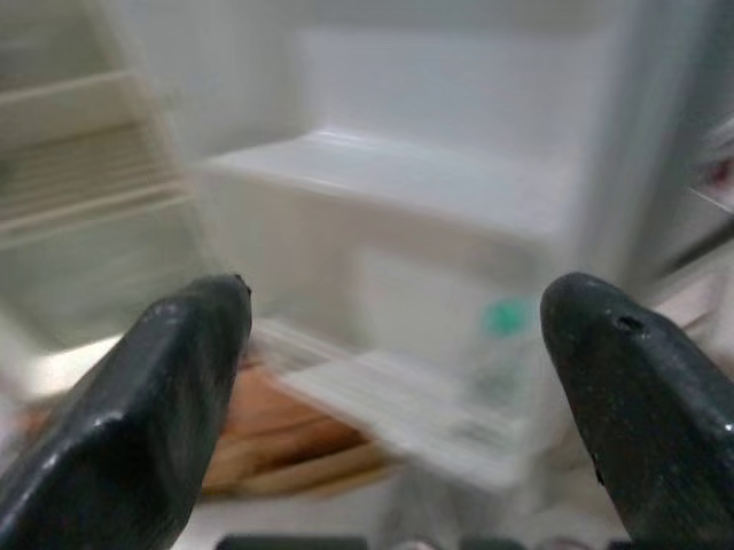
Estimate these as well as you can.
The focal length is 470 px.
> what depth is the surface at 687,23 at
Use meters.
about 0.199 meters
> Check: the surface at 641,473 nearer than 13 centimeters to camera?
yes
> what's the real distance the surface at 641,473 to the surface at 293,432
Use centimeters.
about 80.2 centimeters
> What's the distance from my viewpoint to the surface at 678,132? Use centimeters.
about 24.5 centimeters
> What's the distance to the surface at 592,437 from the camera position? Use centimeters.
about 8.2 centimeters
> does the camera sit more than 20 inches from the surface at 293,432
yes
